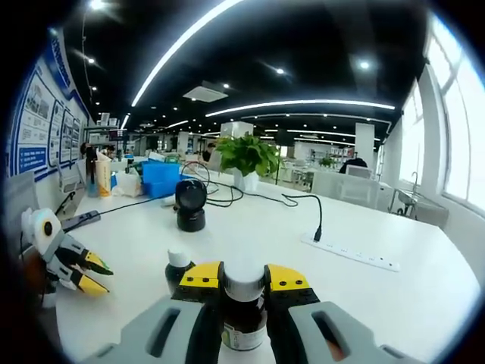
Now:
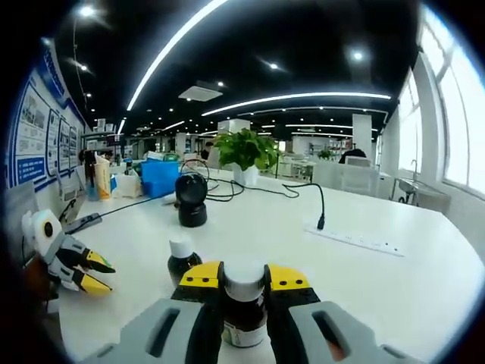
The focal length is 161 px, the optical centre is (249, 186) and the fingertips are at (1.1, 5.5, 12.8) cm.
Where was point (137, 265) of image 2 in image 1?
[135, 267]
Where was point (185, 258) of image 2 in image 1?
[182, 268]
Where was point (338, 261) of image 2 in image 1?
[332, 274]
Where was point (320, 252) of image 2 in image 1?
[316, 265]
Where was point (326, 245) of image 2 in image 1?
[323, 256]
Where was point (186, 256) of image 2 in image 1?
[184, 266]
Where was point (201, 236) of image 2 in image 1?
[199, 242]
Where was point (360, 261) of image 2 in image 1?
[354, 275]
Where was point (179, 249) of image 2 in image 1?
[177, 259]
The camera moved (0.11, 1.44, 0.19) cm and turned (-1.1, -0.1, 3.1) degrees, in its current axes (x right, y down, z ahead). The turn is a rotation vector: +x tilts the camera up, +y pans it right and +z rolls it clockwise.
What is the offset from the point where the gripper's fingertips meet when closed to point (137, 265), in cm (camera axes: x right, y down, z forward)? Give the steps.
Match in image 1: (135, 267)
Lens distortion: too large to triangulate
Depth by eye ≈ 22.1 cm
Right of the camera ≈ -21.2 cm
Down from the camera ≈ 14.8 cm
Offset = (right, down, depth) - fingertips = (-21.2, 14.8, 22.1) - (1.1, 5.5, 12.8) = (-22.3, 9.3, 9.3) cm
Between the fingers? no
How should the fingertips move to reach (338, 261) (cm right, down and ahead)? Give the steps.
Match in image 1: (332, 274)
Lens distortion: too large to triangulate
Depth by eye ≈ 26.2 cm
Right of the camera ≈ 17.8 cm
Down from the camera ≈ 15.0 cm
Offset = (right, down, depth) - fingertips = (17.8, 15.0, 26.2) - (1.1, 5.5, 12.8) = (16.7, 9.5, 13.4) cm
Between the fingers? no
